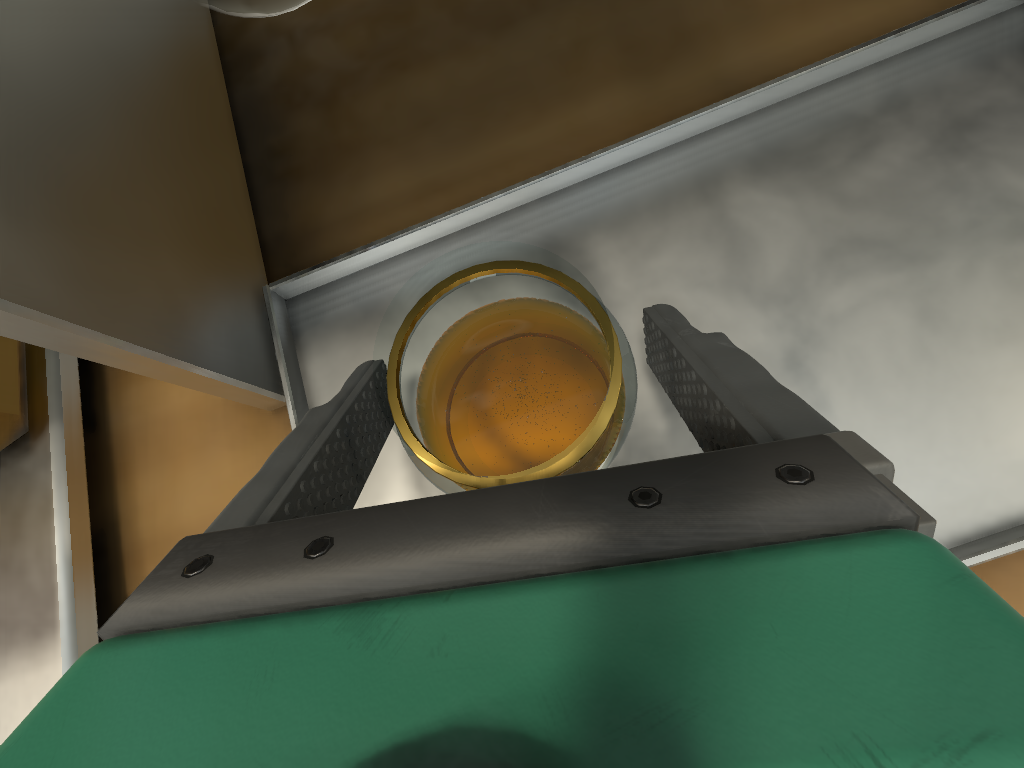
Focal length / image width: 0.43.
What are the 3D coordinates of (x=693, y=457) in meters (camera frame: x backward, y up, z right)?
(-0.073, -0.012, 0.028)

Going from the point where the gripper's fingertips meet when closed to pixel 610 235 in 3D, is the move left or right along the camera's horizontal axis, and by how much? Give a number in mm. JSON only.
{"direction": "right", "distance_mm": 48}

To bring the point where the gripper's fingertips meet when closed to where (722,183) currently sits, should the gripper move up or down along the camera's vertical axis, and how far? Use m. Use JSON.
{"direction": "up", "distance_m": 0.090}

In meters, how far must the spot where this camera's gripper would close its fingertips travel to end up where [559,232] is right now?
0.09

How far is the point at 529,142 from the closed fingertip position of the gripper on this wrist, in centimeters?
14.3

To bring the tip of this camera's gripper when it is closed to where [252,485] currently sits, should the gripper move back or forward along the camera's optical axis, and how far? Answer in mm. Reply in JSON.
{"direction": "back", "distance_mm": 70}

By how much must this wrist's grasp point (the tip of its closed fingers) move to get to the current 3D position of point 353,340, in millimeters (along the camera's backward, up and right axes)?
(-54, 13, -83)

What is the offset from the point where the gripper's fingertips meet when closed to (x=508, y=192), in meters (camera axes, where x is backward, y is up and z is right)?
(-0.045, 0.086, -0.003)

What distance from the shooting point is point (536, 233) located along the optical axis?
0.24 meters

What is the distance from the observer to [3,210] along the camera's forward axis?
5.06 inches

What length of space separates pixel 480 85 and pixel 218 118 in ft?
0.51

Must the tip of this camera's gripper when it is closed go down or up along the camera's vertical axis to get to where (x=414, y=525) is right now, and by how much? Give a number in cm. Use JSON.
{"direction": "down", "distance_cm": 3.1}

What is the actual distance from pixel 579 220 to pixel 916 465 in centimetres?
18.0

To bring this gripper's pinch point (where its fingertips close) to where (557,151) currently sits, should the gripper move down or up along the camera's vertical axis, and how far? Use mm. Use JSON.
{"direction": "up", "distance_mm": 117}

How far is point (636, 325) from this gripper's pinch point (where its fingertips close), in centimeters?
6.8

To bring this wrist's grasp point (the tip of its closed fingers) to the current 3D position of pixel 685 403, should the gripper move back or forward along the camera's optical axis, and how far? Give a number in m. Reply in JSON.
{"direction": "back", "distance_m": 0.049}

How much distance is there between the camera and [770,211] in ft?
0.73

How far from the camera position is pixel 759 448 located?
72 millimetres

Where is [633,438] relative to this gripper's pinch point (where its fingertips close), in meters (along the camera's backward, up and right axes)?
(-0.021, -0.033, 0.053)

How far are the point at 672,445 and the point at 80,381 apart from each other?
0.32 metres
